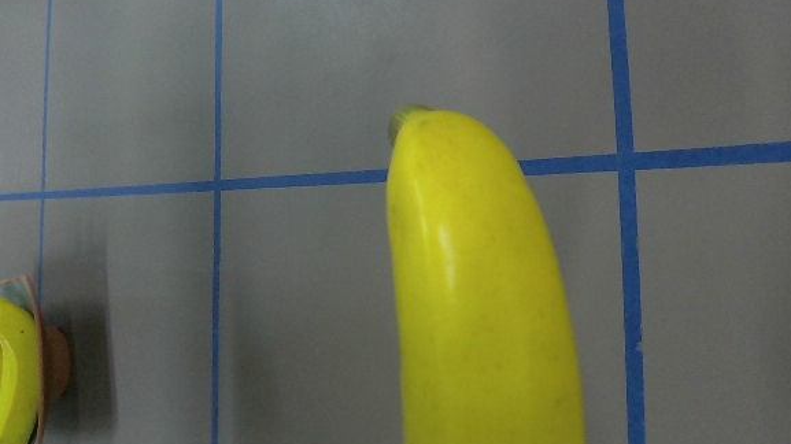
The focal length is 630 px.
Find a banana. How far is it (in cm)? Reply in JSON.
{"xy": [491, 383], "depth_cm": 12.7}
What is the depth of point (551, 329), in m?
0.134
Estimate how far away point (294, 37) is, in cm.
54.8
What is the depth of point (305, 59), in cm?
53.8
